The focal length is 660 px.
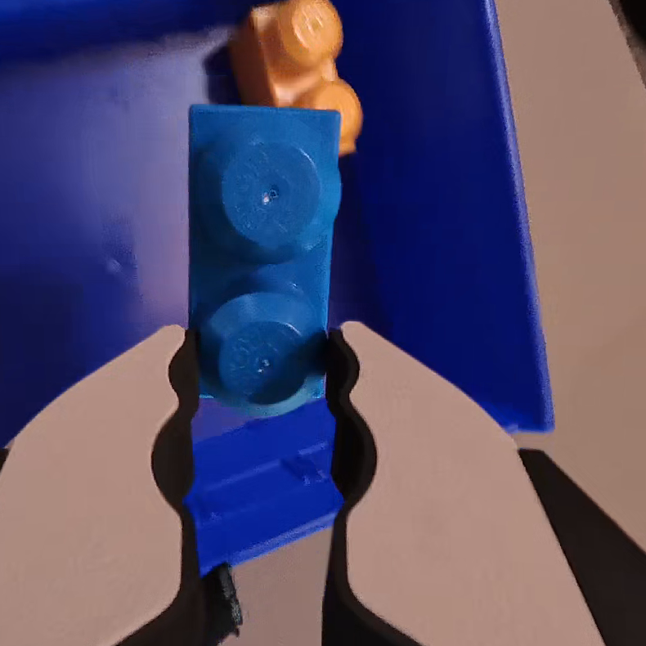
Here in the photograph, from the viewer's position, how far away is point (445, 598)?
72 mm

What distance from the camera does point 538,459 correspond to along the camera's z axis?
0.094m

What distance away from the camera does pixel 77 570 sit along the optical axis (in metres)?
0.071

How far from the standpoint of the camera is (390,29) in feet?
0.945

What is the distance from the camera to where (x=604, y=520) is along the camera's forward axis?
84mm

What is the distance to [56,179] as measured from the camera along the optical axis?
0.282 metres

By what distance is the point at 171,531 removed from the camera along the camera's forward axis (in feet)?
0.254

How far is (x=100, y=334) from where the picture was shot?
11.55 inches

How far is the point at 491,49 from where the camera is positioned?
250mm
